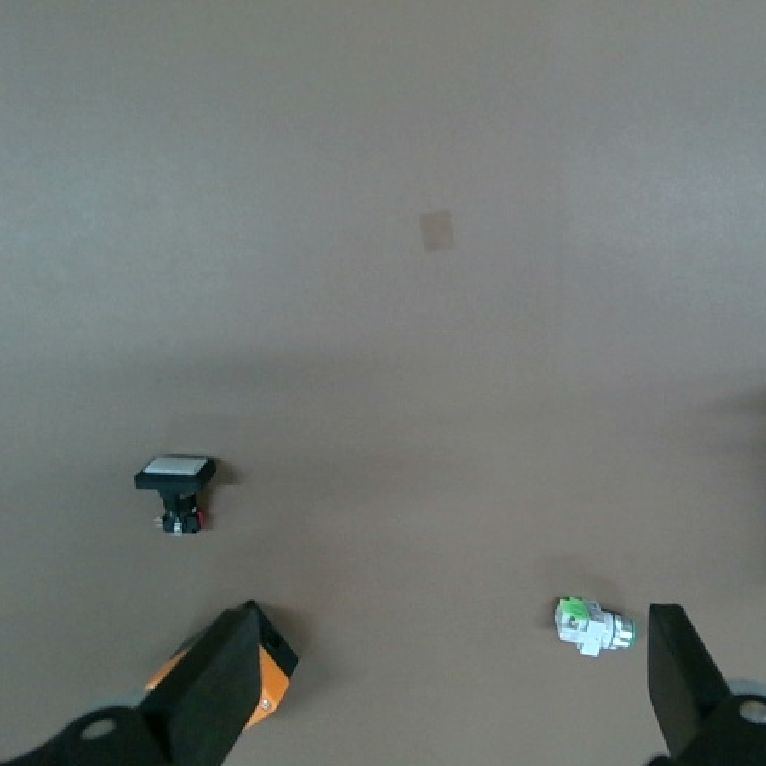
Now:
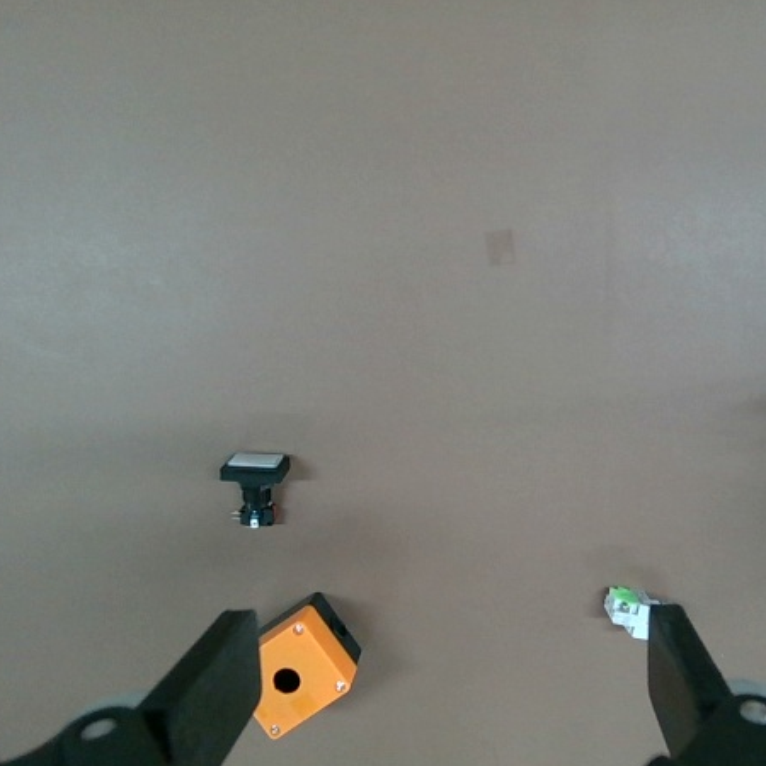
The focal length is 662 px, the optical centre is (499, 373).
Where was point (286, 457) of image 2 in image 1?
[210, 460]
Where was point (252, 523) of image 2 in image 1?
[176, 530]
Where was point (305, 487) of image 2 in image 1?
[233, 492]
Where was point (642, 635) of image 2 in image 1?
[591, 652]
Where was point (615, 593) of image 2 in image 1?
[565, 605]
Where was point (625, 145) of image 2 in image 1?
[579, 113]
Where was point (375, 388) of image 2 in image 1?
[303, 388]
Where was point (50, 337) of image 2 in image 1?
out of view
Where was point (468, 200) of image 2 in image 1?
[401, 177]
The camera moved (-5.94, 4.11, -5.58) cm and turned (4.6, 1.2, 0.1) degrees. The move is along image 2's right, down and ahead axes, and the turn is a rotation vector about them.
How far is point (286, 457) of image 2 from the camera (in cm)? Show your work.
Same point in image 1: (210, 460)
Lens distortion: small
Without the rotation = (210, 460) rotated by (-4.6, -1.2, -0.1) degrees = (189, 516)
Disparity in x = 189 - 286 = -97 px
Pixels from centre = 189 - 499 = -310 px
Depth = (focal length × move right - pixels from centre × move ahead) / disparity = (662 × (-5.94) - (-310) × (-5.58)) / (-97) = (-3932.28 - 1729.8) / (-97) = -5662.08 / (-97) = 58.4 cm
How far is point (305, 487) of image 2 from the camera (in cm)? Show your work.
Same point in image 1: (233, 492)
Lens distortion: small
Without the rotation = (233, 492) rotated by (-4.6, -1.2, -0.1) degrees = (212, 550)
Disparity in x = 212 - 305 = -93 px
Pixels from centre = 212 - 499 = -287 px
Depth = (focal length × move right - pixels from centre × move ahead) / disparity = (662 × (-5.94) - (-287) × (-5.58)) / (-93) = (-3932.28 - 1601.46) / (-93) = -5533.74 / (-93) = 59.5 cm
